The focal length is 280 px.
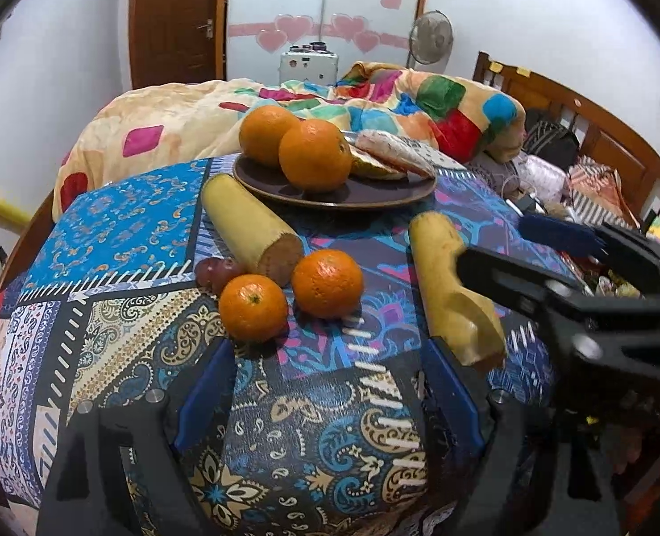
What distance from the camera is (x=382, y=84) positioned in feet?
2.568

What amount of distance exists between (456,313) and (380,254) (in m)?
0.078

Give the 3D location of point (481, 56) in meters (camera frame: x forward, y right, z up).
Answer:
(1.092, 0.917, 1.274)

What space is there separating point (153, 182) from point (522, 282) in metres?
0.328

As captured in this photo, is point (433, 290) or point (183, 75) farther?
point (183, 75)

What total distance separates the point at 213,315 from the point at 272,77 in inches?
82.08

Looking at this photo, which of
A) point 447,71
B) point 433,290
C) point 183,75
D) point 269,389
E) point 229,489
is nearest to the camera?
point 229,489

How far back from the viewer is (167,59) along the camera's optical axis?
158.7 cm

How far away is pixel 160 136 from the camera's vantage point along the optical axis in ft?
1.394

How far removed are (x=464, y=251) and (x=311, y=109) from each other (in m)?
0.617

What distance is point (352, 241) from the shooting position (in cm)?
19.1

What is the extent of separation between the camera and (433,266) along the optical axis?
141mm

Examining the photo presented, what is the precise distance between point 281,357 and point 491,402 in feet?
0.306

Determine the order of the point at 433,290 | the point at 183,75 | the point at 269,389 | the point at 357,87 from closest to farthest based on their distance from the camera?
the point at 269,389, the point at 433,290, the point at 357,87, the point at 183,75

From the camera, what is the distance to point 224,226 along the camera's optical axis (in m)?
0.161

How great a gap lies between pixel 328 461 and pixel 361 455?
0.045 ft

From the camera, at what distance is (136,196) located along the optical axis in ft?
0.754

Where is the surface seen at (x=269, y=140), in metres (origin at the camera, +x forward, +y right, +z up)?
(0.214, -0.052, 0.110)

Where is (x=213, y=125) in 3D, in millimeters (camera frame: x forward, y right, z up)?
(461, -234, 286)

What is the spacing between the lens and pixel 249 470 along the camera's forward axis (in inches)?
3.27

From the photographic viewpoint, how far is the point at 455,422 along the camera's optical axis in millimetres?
70

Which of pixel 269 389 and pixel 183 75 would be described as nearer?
pixel 269 389

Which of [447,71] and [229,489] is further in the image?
[447,71]
